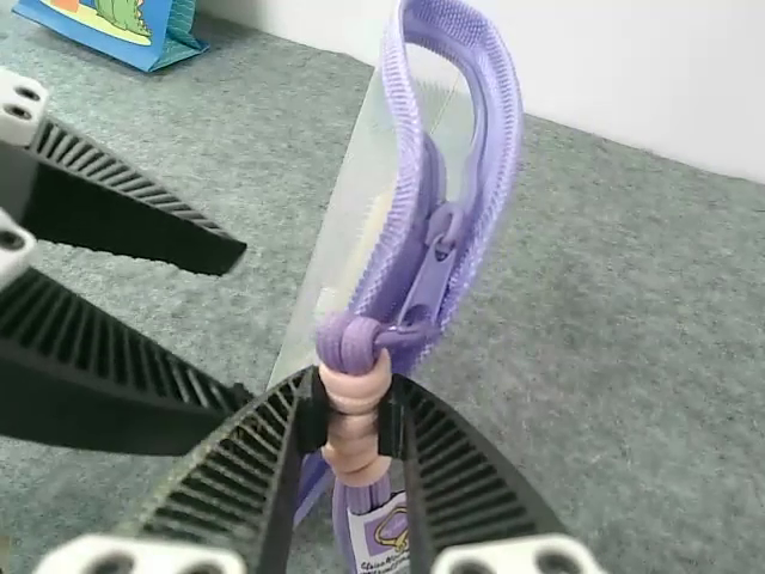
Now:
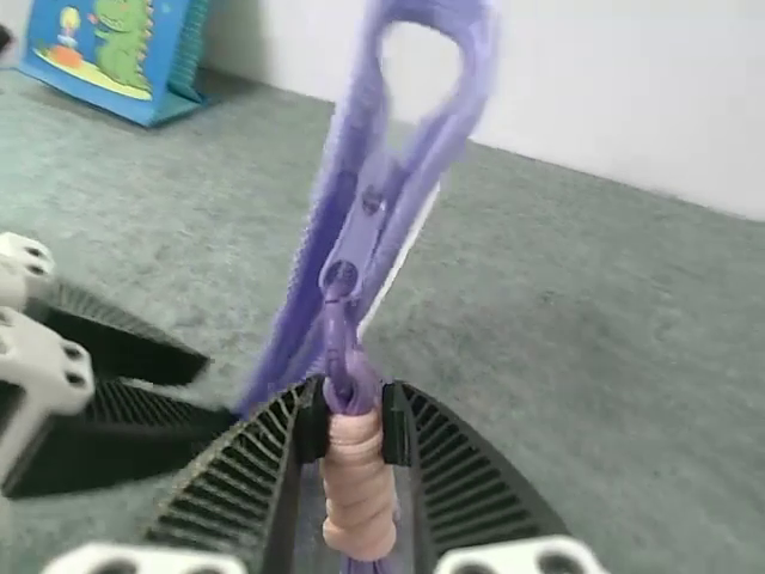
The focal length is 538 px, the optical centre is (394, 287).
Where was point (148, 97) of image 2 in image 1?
[148, 42]
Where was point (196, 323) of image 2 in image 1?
hidden
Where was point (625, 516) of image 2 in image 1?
[592, 431]
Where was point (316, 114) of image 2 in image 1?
[310, 62]
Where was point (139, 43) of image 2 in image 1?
out of view
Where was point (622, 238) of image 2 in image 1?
[604, 191]
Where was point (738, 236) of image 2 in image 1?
[712, 191]
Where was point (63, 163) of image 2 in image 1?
[69, 106]
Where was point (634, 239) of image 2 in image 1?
[615, 193]
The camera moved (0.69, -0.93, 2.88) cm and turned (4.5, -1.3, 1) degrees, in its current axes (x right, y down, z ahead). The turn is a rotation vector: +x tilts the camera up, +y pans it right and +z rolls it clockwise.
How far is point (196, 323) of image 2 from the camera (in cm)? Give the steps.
Match in image 1: hidden, so can't triangulate
Estimated depth ≈ 33.9 cm
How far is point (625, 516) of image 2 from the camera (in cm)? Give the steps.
Match in image 1: (592, 431)
Lens distortion: small
Corrected for the turn = (592, 431) rotated by (-4.5, 1.3, -1) degrees = (614, 475)
Shift in y = 475 - 516 = -41 px
Pixels from centre = 475 - 287 = 188 px
Depth = (focal length · move down - pixels from centre · move ahead) / shift = (538 · (-0.93) - 188 · 2.88) / (-41) = (-500.34 - 541.44) / (-41) = -1041.78 / (-41) = 25.4 cm
